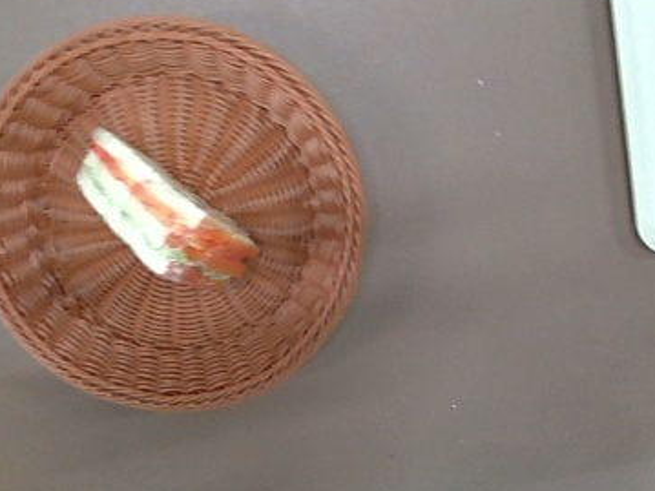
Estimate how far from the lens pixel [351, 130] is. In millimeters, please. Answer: About 565 mm
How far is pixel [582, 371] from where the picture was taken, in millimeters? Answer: About 624 mm
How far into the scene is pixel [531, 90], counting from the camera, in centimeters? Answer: About 56.7 cm
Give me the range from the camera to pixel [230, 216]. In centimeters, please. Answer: About 55.3 cm
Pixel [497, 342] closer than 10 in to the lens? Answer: No
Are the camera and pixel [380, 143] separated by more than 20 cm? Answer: Yes
